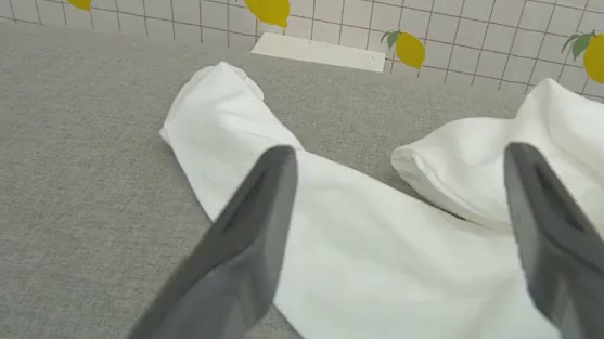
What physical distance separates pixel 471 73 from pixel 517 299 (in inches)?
29.03

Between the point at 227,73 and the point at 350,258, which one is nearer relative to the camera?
the point at 350,258

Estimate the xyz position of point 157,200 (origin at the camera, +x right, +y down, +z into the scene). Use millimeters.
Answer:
(-67, 14, 264)

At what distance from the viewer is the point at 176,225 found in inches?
9.90

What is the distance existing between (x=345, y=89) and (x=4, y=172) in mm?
205

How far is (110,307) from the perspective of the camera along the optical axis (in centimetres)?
21.9

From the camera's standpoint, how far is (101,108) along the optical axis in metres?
0.33

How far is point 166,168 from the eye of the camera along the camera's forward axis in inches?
11.16

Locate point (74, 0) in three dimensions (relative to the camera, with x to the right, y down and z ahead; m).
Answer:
(-0.402, -0.304, 0.979)

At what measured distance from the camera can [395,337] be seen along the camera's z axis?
0.21m

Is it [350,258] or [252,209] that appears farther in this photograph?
[350,258]

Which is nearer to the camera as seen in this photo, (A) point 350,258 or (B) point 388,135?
(A) point 350,258

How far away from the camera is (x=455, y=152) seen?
9.96 inches

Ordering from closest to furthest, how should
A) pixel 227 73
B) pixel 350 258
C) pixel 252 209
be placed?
pixel 252 209 < pixel 350 258 < pixel 227 73

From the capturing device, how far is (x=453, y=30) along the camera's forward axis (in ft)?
2.83

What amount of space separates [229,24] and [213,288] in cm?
91.6

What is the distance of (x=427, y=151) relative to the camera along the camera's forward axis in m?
0.26

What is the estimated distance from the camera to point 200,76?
299 mm

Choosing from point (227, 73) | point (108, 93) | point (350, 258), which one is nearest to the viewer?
point (350, 258)

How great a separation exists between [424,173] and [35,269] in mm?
171

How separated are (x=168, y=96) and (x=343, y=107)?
10.9 centimetres

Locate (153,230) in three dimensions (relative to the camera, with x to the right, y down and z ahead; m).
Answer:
(-0.065, 0.026, 0.249)
